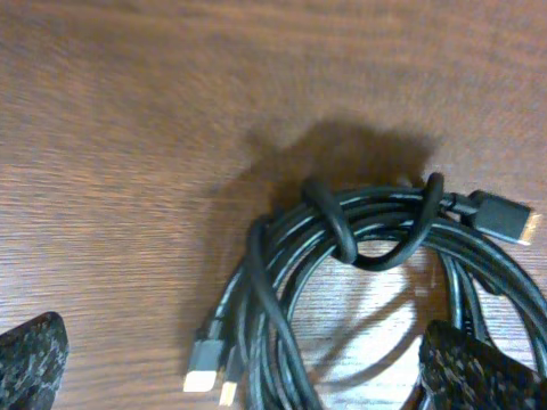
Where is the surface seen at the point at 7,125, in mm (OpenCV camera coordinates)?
(-97, -29, 129)

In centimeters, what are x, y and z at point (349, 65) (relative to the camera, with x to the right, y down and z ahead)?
(3.1, -5.7, 15.2)

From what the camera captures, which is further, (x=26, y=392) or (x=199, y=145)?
(x=199, y=145)

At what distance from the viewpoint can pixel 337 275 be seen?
0.172 m

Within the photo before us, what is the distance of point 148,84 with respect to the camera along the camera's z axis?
13.7 cm

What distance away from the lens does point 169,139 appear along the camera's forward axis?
14.3cm

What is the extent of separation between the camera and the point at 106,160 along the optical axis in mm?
139

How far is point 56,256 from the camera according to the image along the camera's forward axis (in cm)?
14.2

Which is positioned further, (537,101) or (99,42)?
(537,101)

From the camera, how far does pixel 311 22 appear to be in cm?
14.5

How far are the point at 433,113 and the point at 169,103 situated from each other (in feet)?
0.369

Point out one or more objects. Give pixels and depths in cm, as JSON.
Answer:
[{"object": "gold-tipped plug", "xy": [507, 219], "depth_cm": 14.4}]

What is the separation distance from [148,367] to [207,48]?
137 millimetres

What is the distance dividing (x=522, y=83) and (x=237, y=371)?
0.179 m

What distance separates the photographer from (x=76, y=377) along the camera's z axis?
0.154m

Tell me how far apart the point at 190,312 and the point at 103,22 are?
120mm

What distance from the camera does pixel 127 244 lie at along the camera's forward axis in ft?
0.483

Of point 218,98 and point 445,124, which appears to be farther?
point 445,124
